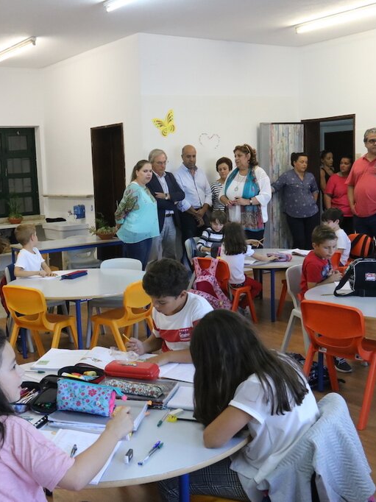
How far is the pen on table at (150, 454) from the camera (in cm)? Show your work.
Edges: (162, 441), (138, 465)
Physical size ≈ 10.2 cm
Apparent size = √((162 − 138)² + (465 − 441)²) = 34 px
Focal length ≈ 570 px
Depth = focal length × physical size ÷ apparent size = 570 × 10.2 ÷ 34 = 171.0 cm
